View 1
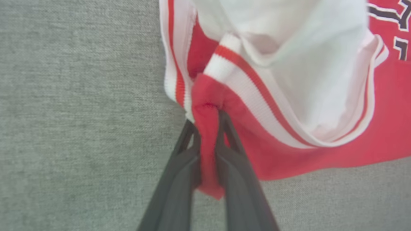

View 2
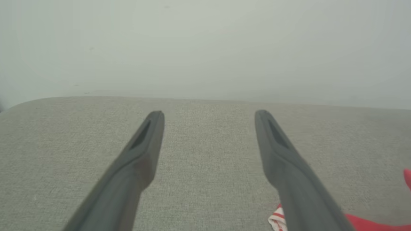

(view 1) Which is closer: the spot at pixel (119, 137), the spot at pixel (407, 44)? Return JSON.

{"result": "spot at pixel (119, 137)"}

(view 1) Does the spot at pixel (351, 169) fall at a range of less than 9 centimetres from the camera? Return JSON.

{"result": false}

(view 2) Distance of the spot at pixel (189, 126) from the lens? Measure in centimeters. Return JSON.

{"result_cm": 39.4}

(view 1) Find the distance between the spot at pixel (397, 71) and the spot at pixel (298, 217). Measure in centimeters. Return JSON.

{"result_cm": 13.1}

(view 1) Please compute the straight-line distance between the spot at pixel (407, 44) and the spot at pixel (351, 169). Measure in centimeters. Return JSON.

{"result_cm": 10.6}

